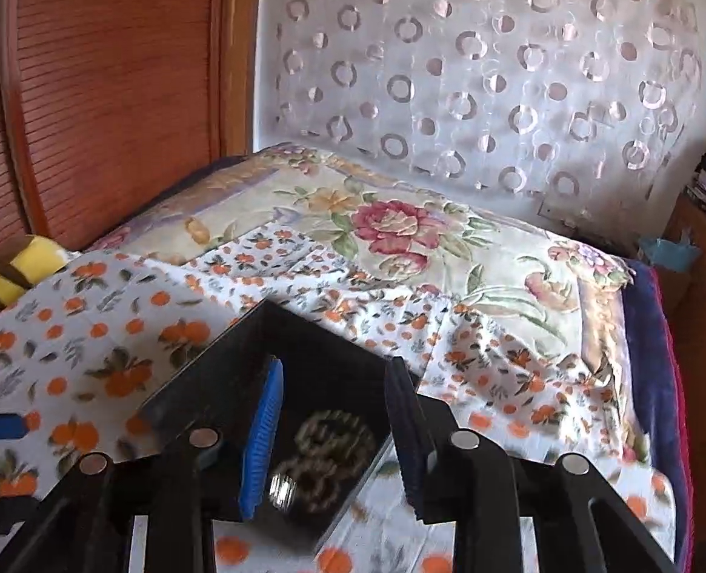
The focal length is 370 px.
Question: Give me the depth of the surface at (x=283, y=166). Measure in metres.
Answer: 1.193 m

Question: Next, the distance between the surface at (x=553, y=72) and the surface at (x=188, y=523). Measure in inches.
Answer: 76.6 in

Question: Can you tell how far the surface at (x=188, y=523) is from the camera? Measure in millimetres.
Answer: 54 mm

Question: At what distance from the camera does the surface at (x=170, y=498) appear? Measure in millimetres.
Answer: 60 mm

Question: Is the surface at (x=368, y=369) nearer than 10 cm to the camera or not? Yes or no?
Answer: no

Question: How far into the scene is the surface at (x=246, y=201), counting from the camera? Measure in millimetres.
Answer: 986 mm

